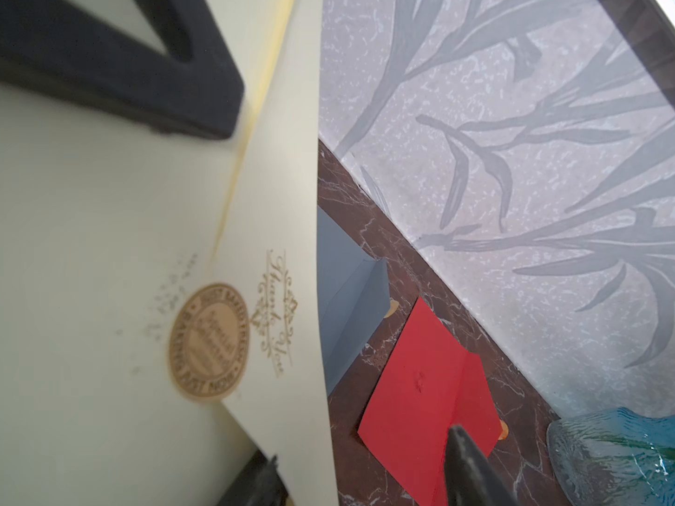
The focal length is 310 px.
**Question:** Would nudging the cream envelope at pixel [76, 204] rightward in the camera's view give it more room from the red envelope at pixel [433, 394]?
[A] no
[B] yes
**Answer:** [A]

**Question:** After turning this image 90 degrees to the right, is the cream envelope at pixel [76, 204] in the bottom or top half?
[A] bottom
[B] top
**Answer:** [B]

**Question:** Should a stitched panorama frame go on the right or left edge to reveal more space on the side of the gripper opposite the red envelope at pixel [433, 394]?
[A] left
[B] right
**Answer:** [A]

